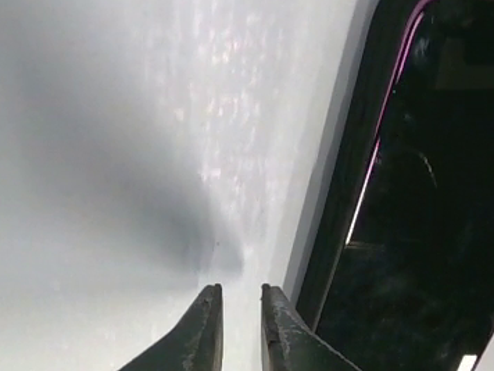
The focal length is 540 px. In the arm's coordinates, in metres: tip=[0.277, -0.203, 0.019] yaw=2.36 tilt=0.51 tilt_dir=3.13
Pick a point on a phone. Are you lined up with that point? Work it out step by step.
Phone: pixel (487, 84)
Where the gripper would land: (230, 280)
Offset right in the image ≈ 0.067 m
Offset up in the image ≈ 0.052 m
Image right, in the arm's axes = (cos(yaw), sin(yaw)) = (cos(2.36), sin(2.36)) = (-0.710, 0.704)
Image up, in the arm's axes = (-sin(yaw), cos(yaw)) = (-0.704, -0.710)
Move = offset right × image right + offset up × image up = 0.067 × (-0.710, 0.704) + 0.052 × (-0.704, -0.710) = (-0.084, 0.010) m
Goal = tip + move = (0.277, -0.203) + (-0.084, 0.010) = (0.193, -0.193) m
Distance to move = √((-0.084)² + 0.010²) = 0.085 m
Lined up (within 0.02 m)? 0.085 ≥ 0.02, so no
